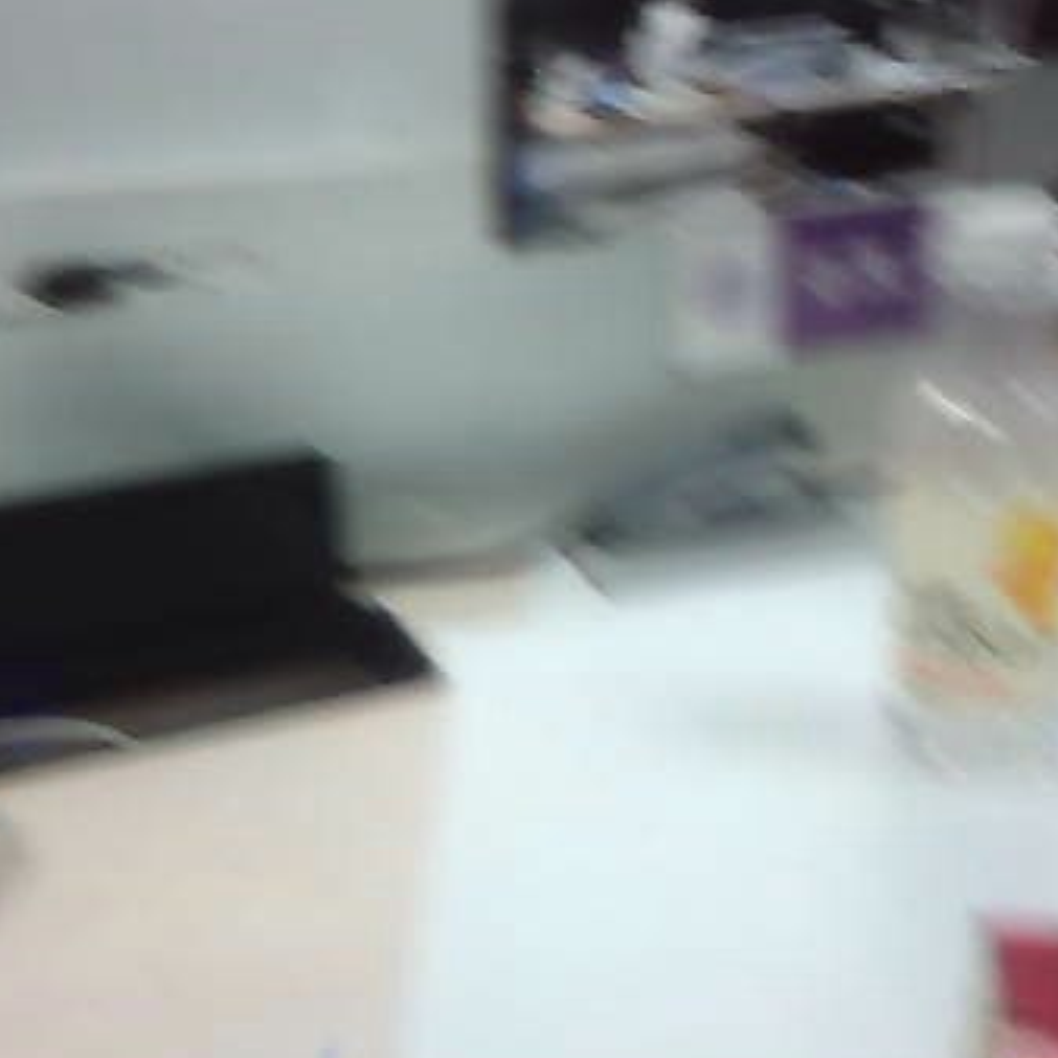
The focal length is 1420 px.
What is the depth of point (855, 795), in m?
0.501
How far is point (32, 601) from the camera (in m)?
0.660
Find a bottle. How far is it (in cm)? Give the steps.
Position in the image: (984, 513)
Opposite edges: (984, 205), (984, 767)
Size in the image = 767 - 205 = 562 px
Real size: about 19.1 cm
Distance from the camera = focal length * real size / size in the image = 1420 * 19.1 / 562 = 48.3 cm
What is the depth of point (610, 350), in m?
0.759
